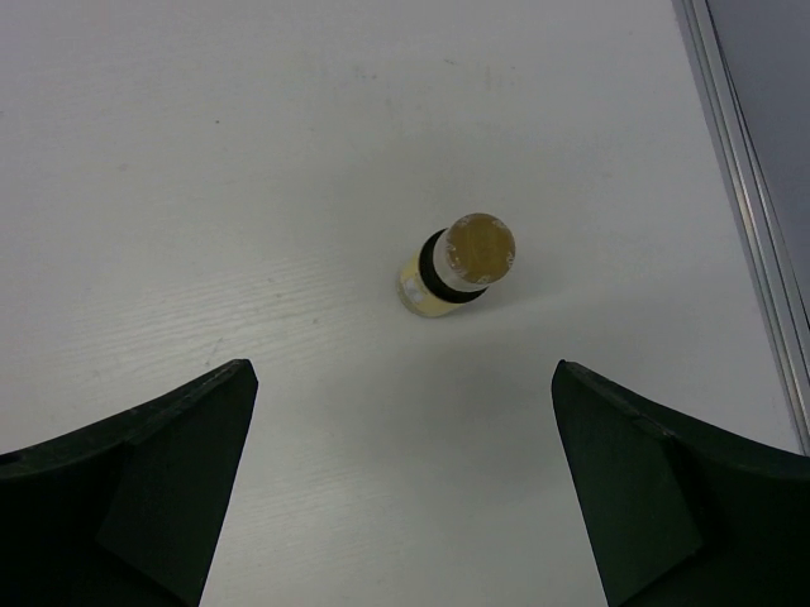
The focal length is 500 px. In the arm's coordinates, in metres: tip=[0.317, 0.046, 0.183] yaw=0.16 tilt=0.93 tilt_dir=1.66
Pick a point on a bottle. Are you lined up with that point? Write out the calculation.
Bottle: at (468, 256)
Where the gripper would land if lowered straight down: (380, 352)
Gap right in the picture ≈ 0.028 m
Gap up in the picture ≈ 0.040 m
Picture right, in the arm's axes = (cos(yaw), sin(yaw)) = (cos(0.16), sin(0.16)) = (0.987, 0.159)
Picture up, in the arm's axes = (-sin(yaw), cos(yaw)) = (-0.159, 0.987)
Move = gap right · picture right + gap up · picture up = 0.028 · (0.987, 0.159) + 0.040 · (-0.159, 0.987) = (0.021, 0.044) m
New position = tip + move = (0.317, 0.046) + (0.021, 0.044) = (0.338, 0.090) m
Distance to move = √(0.021² + 0.044²) = 0.049 m
Lined up (within 0.02 m)? 0.049 ≥ 0.02, so no
